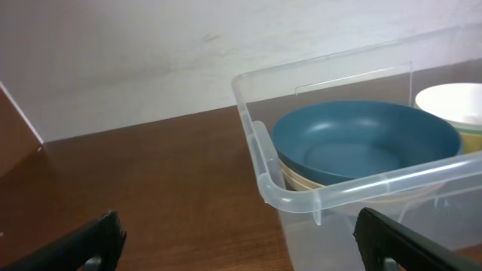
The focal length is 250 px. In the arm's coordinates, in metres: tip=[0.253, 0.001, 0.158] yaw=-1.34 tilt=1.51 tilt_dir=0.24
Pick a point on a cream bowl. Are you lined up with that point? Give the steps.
Cream bowl: pixel (302, 178)
Going straight down, the gripper lands: below the picture
Gap right in the picture ~ 0.047 m
Gap up in the picture ~ 0.136 m
Picture right, in the arm's axes = (cos(yaw), sin(yaw)) = (cos(-1.34), sin(-1.34)) = (0.229, -0.973)
Picture up, in the arm's axes = (-sin(yaw), cos(yaw)) = (0.973, 0.229)
Move = gap right * picture right + gap up * picture up = 0.047 * (0.229, -0.973) + 0.136 * (0.973, 0.229) = (0.143, -0.015) m
Goal = tip + move = (0.253, 0.001) + (0.143, -0.015) = (0.396, -0.014) m
Distance to move = sqrt(0.143**2 + (-0.015)**2) = 0.144 m
Lined up (within 0.02 m)? 0.144 >= 0.02, so no
